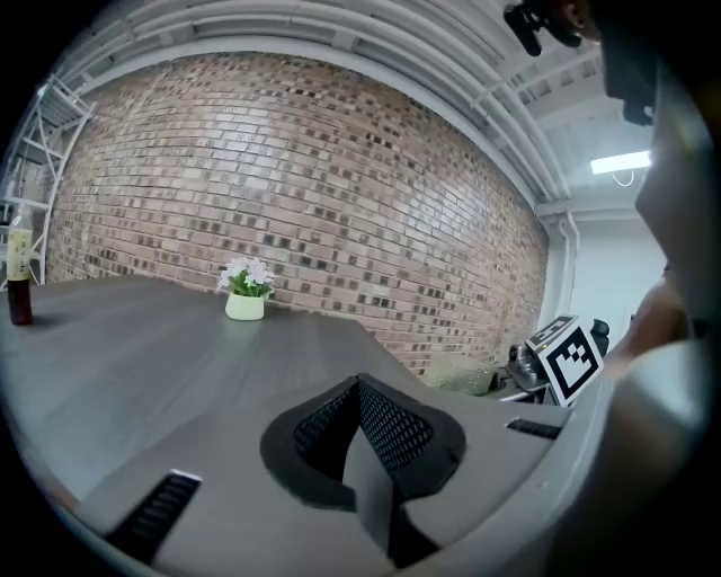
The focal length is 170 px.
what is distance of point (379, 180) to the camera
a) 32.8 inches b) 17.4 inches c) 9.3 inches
a)
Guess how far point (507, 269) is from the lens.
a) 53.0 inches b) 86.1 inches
a)
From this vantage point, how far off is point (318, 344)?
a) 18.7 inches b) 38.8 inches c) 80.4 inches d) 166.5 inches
a)
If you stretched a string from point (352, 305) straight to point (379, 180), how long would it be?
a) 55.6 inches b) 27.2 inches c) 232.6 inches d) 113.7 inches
b)
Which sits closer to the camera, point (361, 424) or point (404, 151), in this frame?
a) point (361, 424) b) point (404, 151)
a)
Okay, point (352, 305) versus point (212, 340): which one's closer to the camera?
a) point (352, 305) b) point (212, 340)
b)
